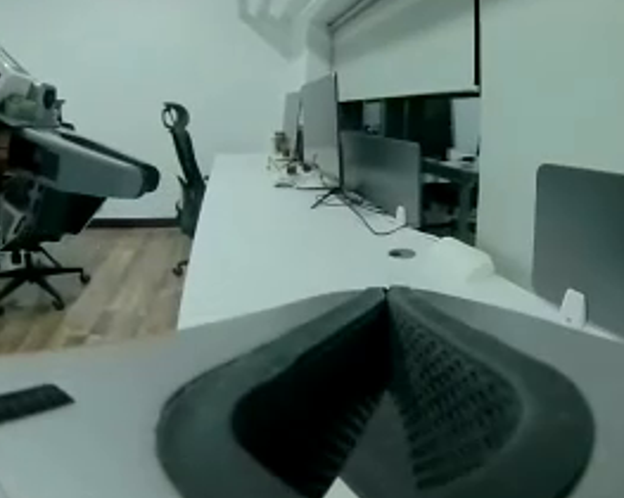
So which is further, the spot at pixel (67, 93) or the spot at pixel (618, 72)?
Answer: Looking at the spot at pixel (67, 93) and the spot at pixel (618, 72), the one further back is the spot at pixel (67, 93).
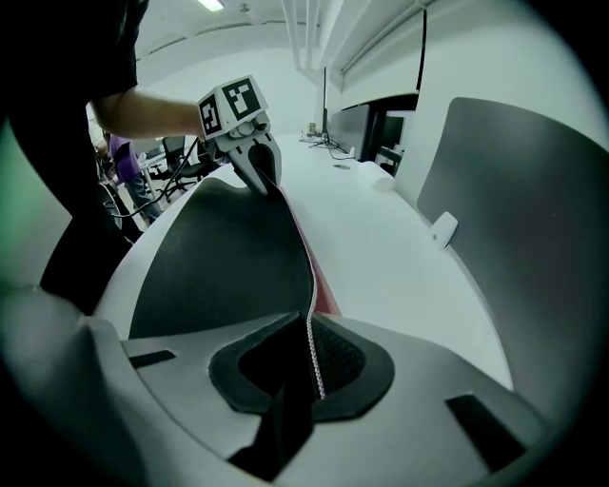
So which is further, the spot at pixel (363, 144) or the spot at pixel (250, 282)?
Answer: Looking at the spot at pixel (363, 144) and the spot at pixel (250, 282), the one further back is the spot at pixel (363, 144).
